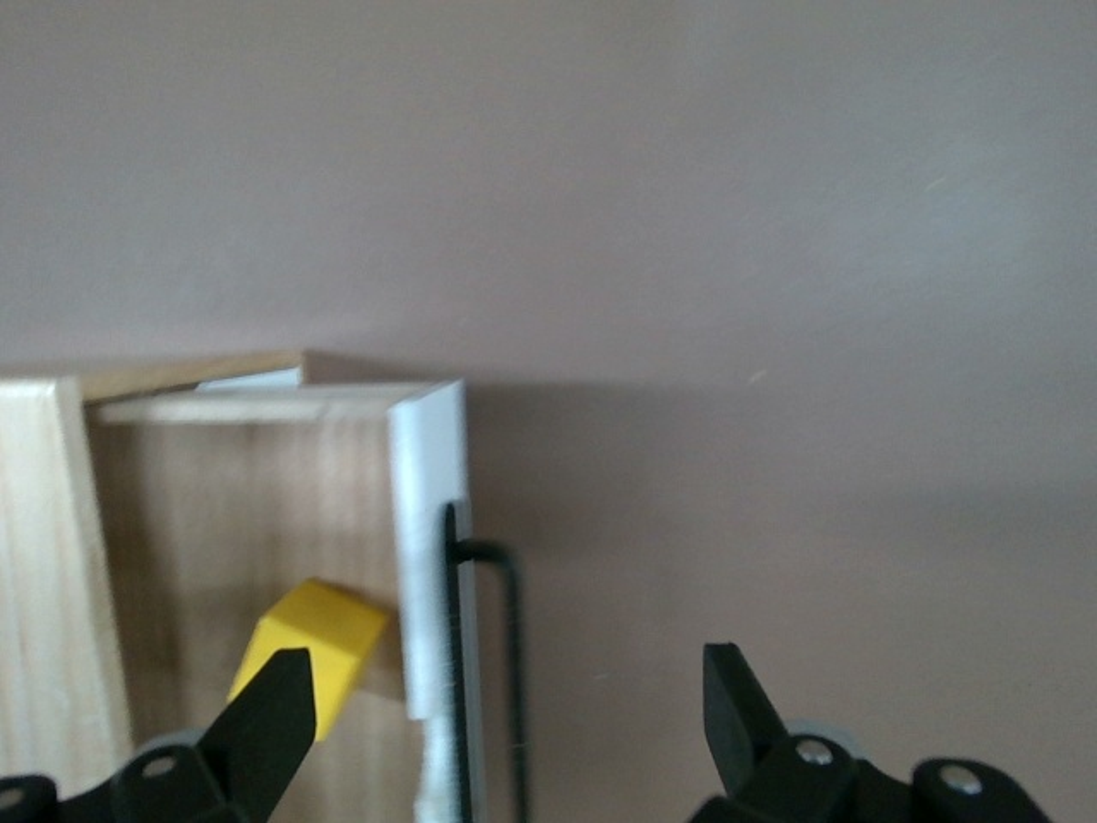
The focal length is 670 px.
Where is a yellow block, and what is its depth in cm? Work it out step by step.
Location: (317, 618)
Edge pixels: (255, 629), (356, 680)
Size in the image = √((356 - 255)² + (680 - 629)²) = 113 px
True size ≈ 5.7 cm
Depth = focal length · true size / size in the image = 670 · 5.7 / 113 = 33.8 cm
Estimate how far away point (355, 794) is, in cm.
37.9
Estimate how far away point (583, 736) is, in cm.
49.0
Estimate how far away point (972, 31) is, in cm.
38.5
